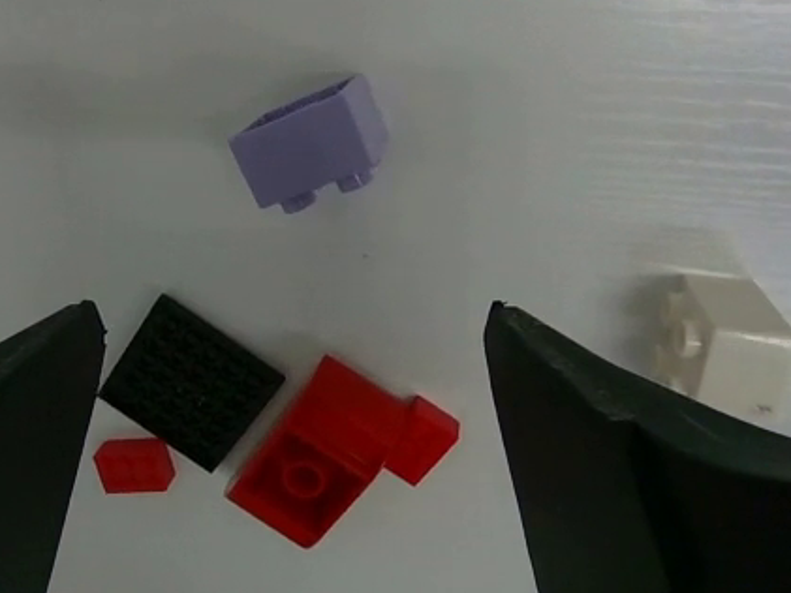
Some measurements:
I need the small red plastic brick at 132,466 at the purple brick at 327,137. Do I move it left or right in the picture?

right

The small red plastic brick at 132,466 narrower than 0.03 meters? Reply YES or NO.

YES.

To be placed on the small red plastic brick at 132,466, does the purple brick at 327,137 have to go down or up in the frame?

down

